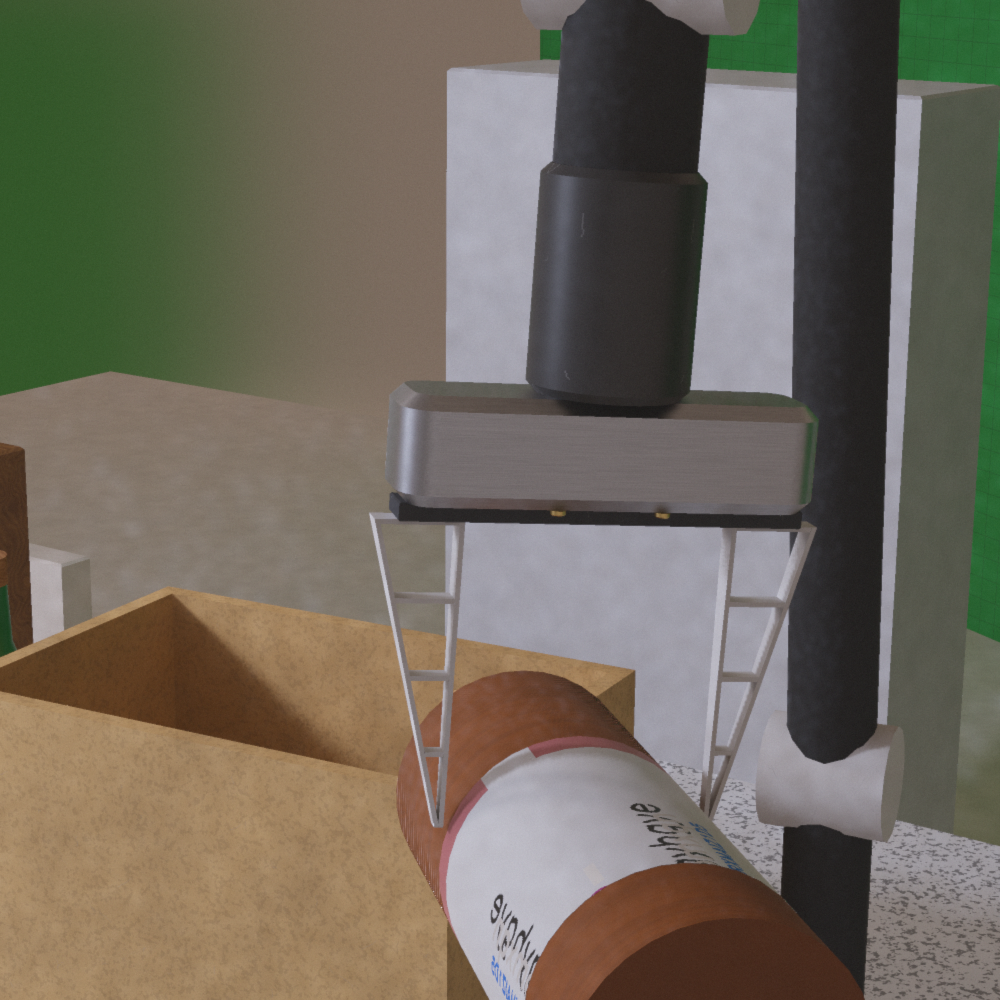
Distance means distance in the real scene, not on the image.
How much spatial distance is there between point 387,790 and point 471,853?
329 mm

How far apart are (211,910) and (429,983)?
12.2 centimetres

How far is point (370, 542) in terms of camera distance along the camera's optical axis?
5.64 m

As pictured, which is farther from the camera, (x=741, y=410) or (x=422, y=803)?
(x=422, y=803)

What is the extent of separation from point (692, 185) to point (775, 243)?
199.7cm

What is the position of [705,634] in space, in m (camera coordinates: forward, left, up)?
(2.824, -0.256, -0.168)

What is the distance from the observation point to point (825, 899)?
45.07 inches

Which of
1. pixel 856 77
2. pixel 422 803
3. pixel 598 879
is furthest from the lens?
pixel 856 77

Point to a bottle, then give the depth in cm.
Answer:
(593, 862), 64.1 cm

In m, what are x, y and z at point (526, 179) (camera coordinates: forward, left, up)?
(2.840, -0.033, 0.401)

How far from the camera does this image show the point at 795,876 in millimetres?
1151

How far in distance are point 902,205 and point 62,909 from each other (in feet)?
5.42

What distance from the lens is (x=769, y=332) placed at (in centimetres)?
268.5

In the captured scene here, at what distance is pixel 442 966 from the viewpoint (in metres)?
1.04

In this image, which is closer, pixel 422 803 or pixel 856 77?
pixel 422 803

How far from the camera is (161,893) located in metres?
1.11

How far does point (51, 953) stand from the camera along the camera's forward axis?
45.42 inches

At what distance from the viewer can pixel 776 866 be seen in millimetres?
1482
